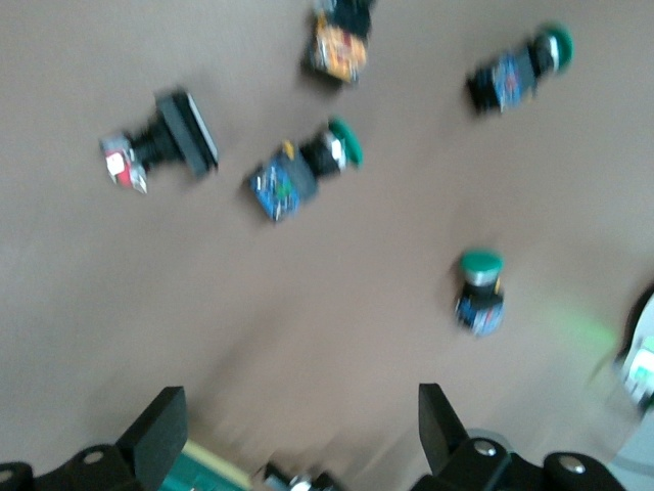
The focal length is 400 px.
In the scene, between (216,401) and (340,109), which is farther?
(216,401)

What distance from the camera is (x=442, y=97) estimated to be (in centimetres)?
31.9

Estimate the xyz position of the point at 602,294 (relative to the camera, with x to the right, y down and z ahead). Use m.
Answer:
(0.339, 0.058, 0.486)

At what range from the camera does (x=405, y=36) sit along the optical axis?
291 millimetres

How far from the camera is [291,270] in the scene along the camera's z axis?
0.32m

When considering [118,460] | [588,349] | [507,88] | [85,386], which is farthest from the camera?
[588,349]

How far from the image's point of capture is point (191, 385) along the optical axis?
312 millimetres

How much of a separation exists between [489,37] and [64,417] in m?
0.44

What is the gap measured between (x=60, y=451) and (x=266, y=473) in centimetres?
16.3

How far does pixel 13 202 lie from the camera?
23.2 cm

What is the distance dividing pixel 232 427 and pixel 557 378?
16.29 inches

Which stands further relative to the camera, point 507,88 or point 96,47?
point 507,88

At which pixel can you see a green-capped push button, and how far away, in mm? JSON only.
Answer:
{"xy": [481, 291], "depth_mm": 370}

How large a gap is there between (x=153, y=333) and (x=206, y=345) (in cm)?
4.0

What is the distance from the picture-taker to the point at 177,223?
0.888ft

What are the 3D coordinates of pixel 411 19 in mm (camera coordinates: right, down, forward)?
(60, -167, 289)

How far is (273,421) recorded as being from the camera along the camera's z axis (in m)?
0.35

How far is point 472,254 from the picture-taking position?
1.222ft
